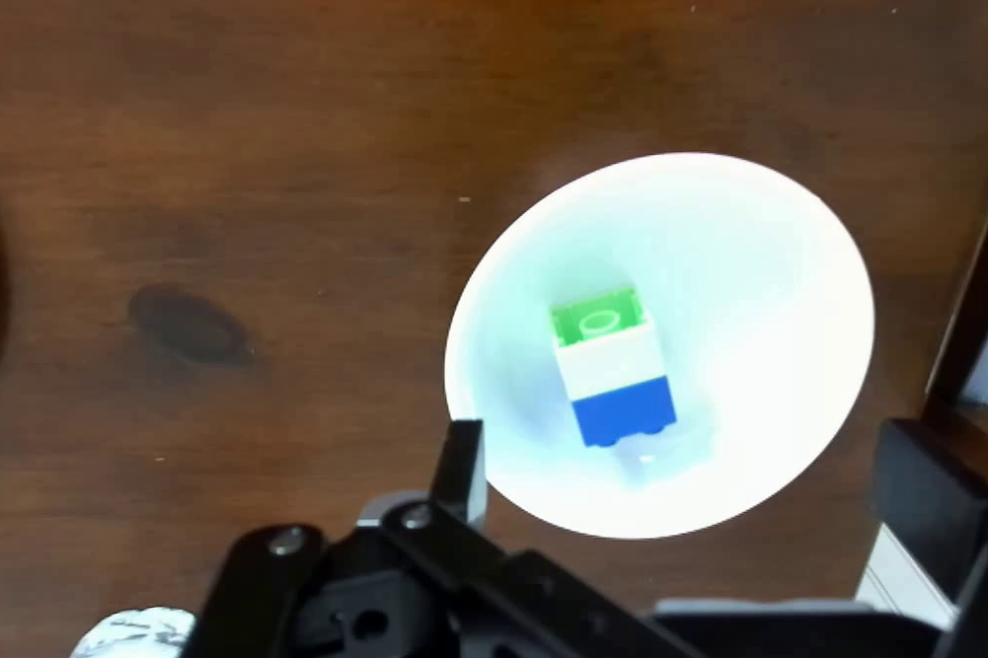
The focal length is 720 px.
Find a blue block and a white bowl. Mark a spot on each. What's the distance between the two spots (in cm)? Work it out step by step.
Blue block: pixel (631, 410), depth ≈ 23.0 cm
White bowl: pixel (692, 225), depth ≈ 22.6 cm
Gap across the image ≈ 6.1 cm
Depth gap = 23.0 - 22.6 = 0.4 cm
Distance = sqrt(gap across the image^2 + depth gap^2) = sqrt(6.1^2 + 0.4^2) = 6.1 cm
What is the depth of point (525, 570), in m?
0.094
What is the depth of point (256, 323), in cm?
24.3
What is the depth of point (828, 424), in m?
0.241
